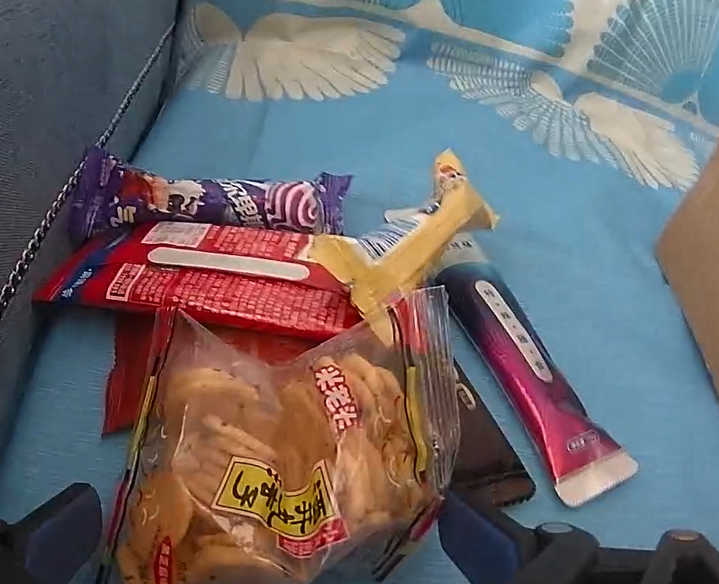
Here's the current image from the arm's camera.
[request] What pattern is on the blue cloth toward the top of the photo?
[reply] The blue cloth has a pattern of pale, fan-like or wing-like shapes.
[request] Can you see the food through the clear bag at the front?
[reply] Yes, the round, light brown snacks inside the clear bag can be seen.
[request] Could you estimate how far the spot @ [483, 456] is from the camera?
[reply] 17.9 centimetres
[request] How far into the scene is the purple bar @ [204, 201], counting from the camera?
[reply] 23.0 centimetres
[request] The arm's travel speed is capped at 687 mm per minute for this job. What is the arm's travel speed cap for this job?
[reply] The arm's travel speed is capped at 687 mm per minute.
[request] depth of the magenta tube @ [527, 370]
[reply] 22.1 centimetres
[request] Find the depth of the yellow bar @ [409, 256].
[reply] 18.9 centimetres
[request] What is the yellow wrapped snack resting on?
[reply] The yellow wrapped snack is resting partly on a red packet.
